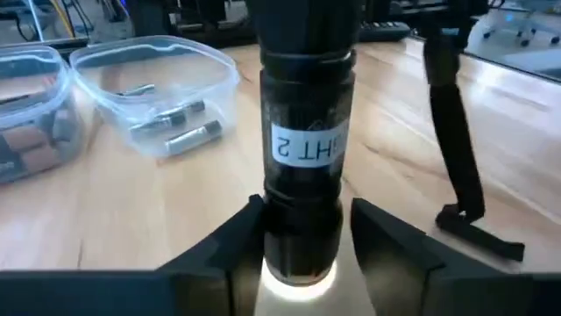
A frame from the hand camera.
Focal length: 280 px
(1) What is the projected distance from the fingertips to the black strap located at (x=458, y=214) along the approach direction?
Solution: 2.6 cm
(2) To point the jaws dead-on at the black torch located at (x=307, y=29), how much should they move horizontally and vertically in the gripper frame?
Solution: Left: 0.5 cm / up: 6.1 cm
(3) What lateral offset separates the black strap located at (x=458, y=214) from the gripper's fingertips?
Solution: Right: 7.7 cm
